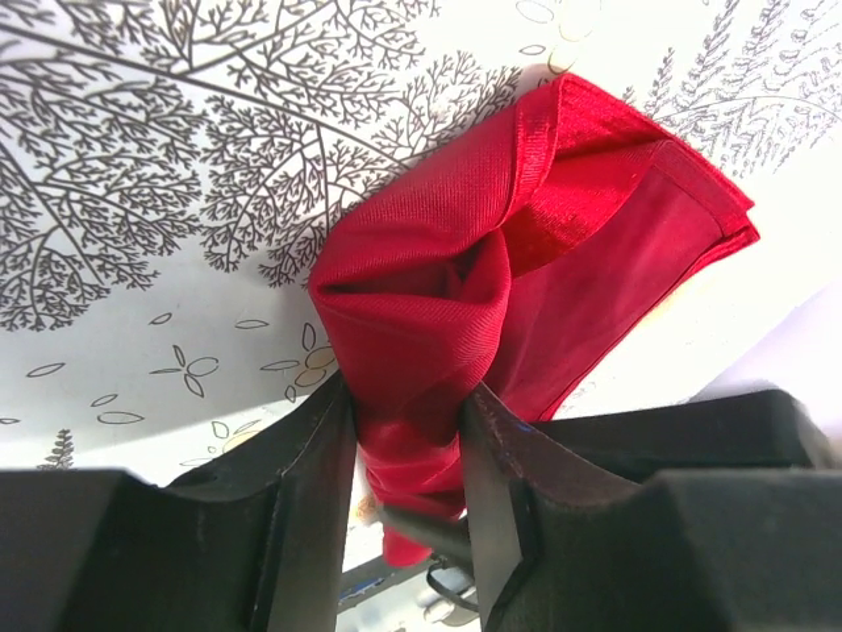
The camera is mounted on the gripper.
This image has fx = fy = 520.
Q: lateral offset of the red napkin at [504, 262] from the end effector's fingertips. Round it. right 0.02 m
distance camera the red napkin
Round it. about 0.11 m
